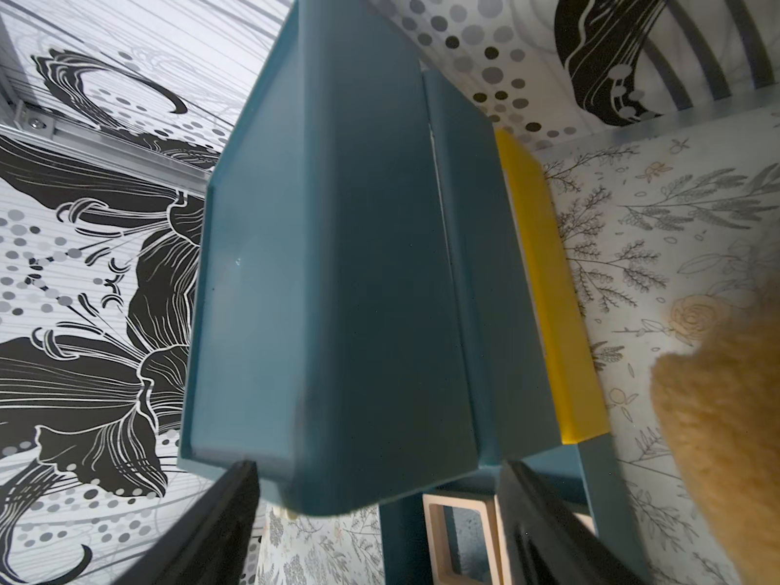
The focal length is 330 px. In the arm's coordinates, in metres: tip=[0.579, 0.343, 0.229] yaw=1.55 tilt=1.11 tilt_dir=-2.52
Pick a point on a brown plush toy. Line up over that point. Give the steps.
Brown plush toy: pixel (750, 403)
Where the gripper would land: (379, 479)
Offset right in the picture ~ 0.075 m
Offset up in the picture ~ 0.021 m
Picture right, in the arm's axes = (cos(yaw), sin(yaw)) = (cos(1.55), sin(1.55)) = (0.021, 1.000)
Picture up, in the arm's axes = (-sin(yaw), cos(yaw)) = (-1.000, 0.021)
Move = offset right * picture right + offset up * picture up = 0.075 * (0.021, 1.000) + 0.021 * (-1.000, 0.021) = (-0.019, 0.075) m
Target = tip + move = (0.579, 0.343) + (-0.019, 0.075) = (0.560, 0.418) m
Distance to move = sqrt((-0.019)**2 + 0.075**2) = 0.077 m
Lined up to begin with (within 0.02 m)? 0.077 >= 0.02, so no
